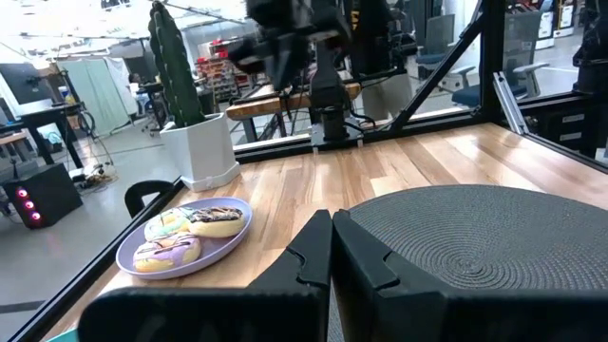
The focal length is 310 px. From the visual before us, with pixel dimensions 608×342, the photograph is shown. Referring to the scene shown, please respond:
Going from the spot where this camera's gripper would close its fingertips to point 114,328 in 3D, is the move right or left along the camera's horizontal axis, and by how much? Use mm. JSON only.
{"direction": "left", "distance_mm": 32}

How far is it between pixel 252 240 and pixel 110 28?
14.914 feet

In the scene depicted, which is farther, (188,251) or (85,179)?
(85,179)

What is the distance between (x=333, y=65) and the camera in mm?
699

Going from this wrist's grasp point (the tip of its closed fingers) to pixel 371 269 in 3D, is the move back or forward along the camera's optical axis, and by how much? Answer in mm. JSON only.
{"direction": "back", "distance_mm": 44}

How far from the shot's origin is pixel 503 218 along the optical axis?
0.373 metres

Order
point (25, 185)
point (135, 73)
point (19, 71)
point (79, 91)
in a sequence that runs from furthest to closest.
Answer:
point (135, 73) > point (79, 91) > point (19, 71) > point (25, 185)

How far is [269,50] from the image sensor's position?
44.4 centimetres

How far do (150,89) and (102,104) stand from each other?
2.054ft

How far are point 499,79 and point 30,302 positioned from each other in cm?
243.3

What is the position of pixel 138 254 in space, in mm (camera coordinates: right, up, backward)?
(-223, -107, -406)

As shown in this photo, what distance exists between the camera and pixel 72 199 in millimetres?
2866

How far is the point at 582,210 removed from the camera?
1.173 feet

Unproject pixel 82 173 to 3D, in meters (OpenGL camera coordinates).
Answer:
(-2.474, 0.003, -3.362)

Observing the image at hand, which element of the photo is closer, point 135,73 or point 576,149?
point 576,149

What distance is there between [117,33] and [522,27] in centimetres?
441.0

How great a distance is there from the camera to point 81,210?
289.2 centimetres

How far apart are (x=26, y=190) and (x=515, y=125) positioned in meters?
3.295

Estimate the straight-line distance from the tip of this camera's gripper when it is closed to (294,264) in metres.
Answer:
0.045

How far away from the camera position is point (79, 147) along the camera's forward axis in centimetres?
357.4

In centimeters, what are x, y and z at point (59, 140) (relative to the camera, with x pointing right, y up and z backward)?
(-285.1, 38.7, -351.2)

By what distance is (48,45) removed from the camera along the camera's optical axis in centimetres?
363.5

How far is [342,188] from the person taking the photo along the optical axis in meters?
0.552

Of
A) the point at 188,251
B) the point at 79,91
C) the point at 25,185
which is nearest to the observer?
the point at 188,251

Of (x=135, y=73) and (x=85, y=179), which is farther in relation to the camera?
(x=135, y=73)

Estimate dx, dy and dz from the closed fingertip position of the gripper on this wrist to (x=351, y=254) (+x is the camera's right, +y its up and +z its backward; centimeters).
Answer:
(0.1, -0.1, 3.4)

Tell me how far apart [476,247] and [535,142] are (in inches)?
14.60
